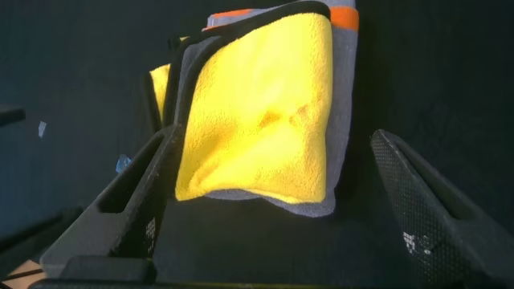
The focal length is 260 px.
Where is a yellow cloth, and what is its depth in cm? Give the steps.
Position in the image: (254, 145)
Opposite edges: (250, 190), (261, 27)
Apparent size = sqrt((261 - 250)^2 + (190 - 27)^2) = 163 px
True size: about 12.3 cm
Depth = focal length * true size / apparent size = 260 * 12.3 / 163 = 19.6 cm
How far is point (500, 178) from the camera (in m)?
0.203
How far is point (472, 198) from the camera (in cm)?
20.9
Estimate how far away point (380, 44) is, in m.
0.241
